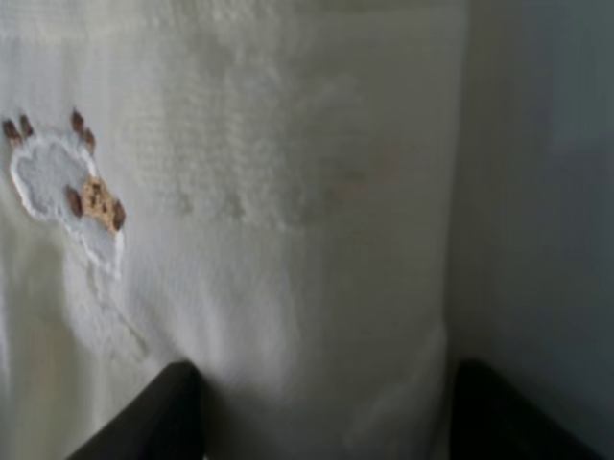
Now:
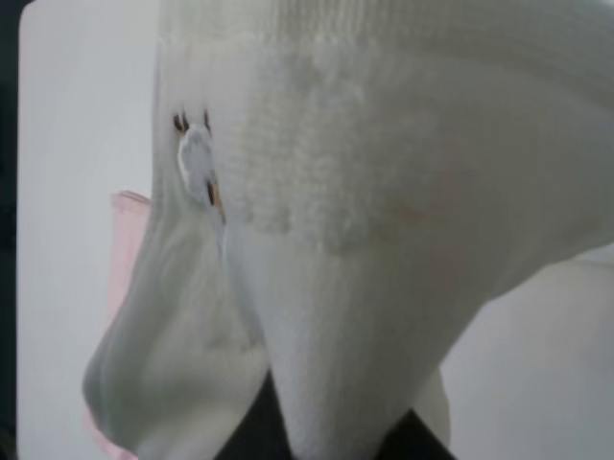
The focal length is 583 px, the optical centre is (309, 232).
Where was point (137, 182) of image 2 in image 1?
out of view
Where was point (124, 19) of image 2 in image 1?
out of view
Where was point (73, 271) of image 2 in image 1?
out of view
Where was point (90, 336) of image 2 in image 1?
out of view
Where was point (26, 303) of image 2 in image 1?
out of view
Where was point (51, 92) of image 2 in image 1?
out of view
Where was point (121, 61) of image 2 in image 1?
out of view
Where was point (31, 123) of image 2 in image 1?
out of view
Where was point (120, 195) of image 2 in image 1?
out of view
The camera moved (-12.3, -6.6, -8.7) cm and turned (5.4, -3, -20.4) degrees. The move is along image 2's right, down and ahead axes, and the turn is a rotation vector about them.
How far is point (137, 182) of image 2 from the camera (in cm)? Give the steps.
Same point in image 1: out of view, so can't triangulate
Estimated depth ~ 49.0 cm
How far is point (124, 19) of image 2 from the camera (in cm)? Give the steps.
Same point in image 1: out of view, so can't triangulate
Estimated depth ~ 49.1 cm
